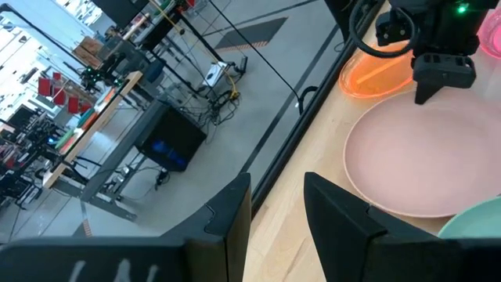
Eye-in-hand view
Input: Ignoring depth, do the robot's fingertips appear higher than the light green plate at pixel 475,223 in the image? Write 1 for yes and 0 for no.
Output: 1.
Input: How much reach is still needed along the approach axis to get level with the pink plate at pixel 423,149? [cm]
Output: Roughly 24 cm ahead of the tips.
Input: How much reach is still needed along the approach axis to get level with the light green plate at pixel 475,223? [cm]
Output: Roughly 13 cm ahead of the tips.
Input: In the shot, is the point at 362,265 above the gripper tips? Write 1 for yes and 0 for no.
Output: 0.
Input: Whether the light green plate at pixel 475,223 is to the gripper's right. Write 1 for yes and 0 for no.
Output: 1
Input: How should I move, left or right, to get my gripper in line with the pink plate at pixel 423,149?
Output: Right!
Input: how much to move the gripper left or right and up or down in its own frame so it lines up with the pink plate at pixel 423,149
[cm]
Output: It's 23 cm to the right and 7 cm down.
